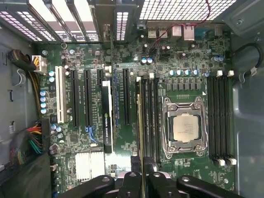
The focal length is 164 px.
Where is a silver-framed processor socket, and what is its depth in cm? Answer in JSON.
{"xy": [185, 128], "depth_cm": 27.0}
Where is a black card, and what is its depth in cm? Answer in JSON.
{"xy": [107, 117], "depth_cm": 19.6}
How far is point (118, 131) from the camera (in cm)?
26.7
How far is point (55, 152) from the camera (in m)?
0.252
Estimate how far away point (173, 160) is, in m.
0.276
